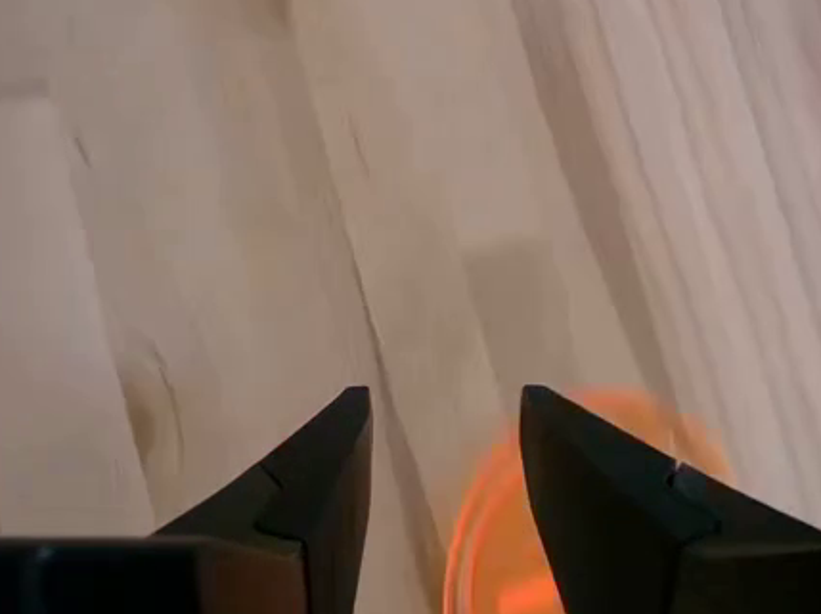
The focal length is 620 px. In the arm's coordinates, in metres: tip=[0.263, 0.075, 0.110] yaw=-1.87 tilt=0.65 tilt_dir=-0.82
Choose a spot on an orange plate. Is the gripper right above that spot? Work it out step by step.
Orange plate: at (506, 526)
Going straight down, the gripper lands at: (298, 415)
Gap right in the picture ≈ 0.088 m
Gap up in the picture ≈ -0.044 m
Picture right, in the arm's axes = (cos(yaw), sin(yaw)) = (cos(-1.87), sin(-1.87)) = (-0.295, -0.956)
Picture up, in the arm's axes = (-sin(yaw), cos(yaw)) = (0.956, -0.295)
Move = gap right * picture right + gap up * picture up = 0.088 * (-0.295, -0.956) + (-0.044) * (0.956, -0.295) = (-0.068, -0.071) m
Goal = tip + move = (0.263, 0.075) + (-0.068, -0.071) = (0.195, 0.004) m
Length of the move = sqrt((-0.068)^2 + (-0.071)^2) = 0.098 m
Lined up (within 0.02 m)? 0.098 >= 0.02, so no
